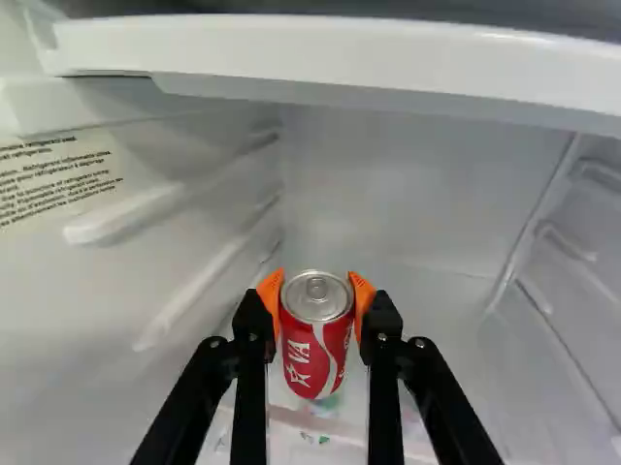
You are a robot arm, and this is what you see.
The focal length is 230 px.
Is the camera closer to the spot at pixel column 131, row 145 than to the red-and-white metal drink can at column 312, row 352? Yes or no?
Yes
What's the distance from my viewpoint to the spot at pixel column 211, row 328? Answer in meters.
0.24
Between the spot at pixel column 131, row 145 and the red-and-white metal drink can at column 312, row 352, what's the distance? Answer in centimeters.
17
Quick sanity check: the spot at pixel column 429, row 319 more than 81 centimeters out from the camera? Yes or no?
No
